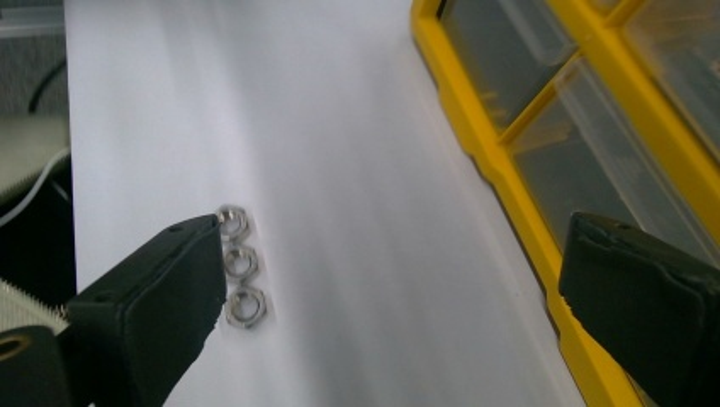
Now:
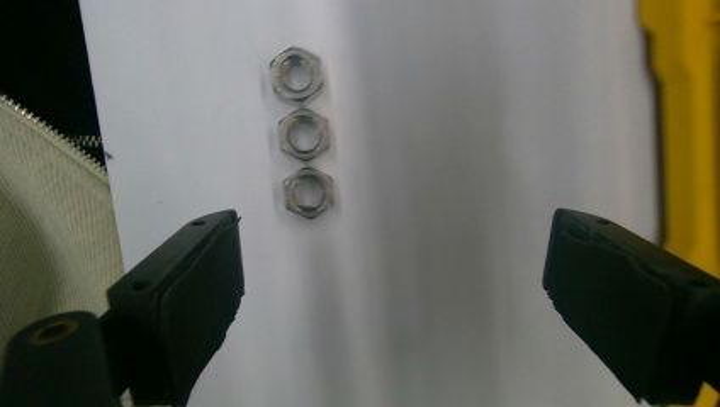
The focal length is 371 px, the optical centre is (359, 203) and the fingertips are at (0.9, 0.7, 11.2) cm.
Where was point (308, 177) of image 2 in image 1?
[243, 294]
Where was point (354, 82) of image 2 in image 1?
[274, 222]
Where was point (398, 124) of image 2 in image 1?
[312, 245]
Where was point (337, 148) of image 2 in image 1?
[266, 270]
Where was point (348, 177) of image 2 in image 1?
[278, 290]
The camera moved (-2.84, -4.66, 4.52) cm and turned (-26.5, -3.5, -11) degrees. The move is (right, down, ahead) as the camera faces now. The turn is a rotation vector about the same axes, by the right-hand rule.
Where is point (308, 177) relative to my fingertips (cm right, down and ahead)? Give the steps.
Match in image 1: (243, 294)
Lens distortion: small
Without the rotation = (243, 294) rotated by (26.5, 3.5, 11) degrees = (268, 98)
Shift in y = 98 − 177 = -79 px
Pixels from centre = 98 − 203 = -105 px
Depth = (focal length × move down − pixels from centre × move ahead) ÷ shift = (371 × (-4.66) − (-105) × 4.52) ÷ (-79) = (-1728.86 − (-474.6)) ÷ (-79) = -1254.26 ÷ (-79) = 15.9 cm
Right of the camera = (x − centre x) × depth ÷ focal length = (308 − 359) × 15.9 ÷ 371 = -2.2 cm
Down from the camera = (y − centre y) × depth ÷ focal length = (177 − 203) × 15.9 ÷ 371 = -1.1 cm
Offset = (right, down, depth) − fingertips = (-2.2, -1.1, 15.9) − (0.9, 0.7, 11.2) = (-3.1, -1.8, 4.7) cm
Would closing now pinch that exact spot? no
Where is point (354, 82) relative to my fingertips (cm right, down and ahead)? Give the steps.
Match in image 1: (274, 222)
Lens distortion: small
Without the rotation = (274, 222) rotated by (26.5, 3.5, 11) degrees = (306, 26)
Shift in y = 26 − 82 = -56 px
Pixels from centre = 26 − 203 = -177 px
Depth = (focal length × move down − pixels from centre × move ahead) ÷ shift = (371 × (-4.66) − (-177) × 4.52) ÷ (-56) = (-1728.86 − (-800.04)) ÷ (-56) = -928.82 ÷ (-56) = 16.6 cm
Right of the camera = (x − centre x) × depth ÷ focal length = (354 − 359) × 16.6 ÷ 371 = -0.2 cm
Down from the camera = (y − centre y) × depth ÷ focal length = (82 − 203) × 16.6 ÷ 371 = -5.4 cm
Offset = (right, down, depth) − fingertips = (-0.2, -5.4, 16.6) − (0.9, 0.7, 11.2) = (-1.1, -6.1, 5.4) cm
Would closing now pinch that exact spot? no
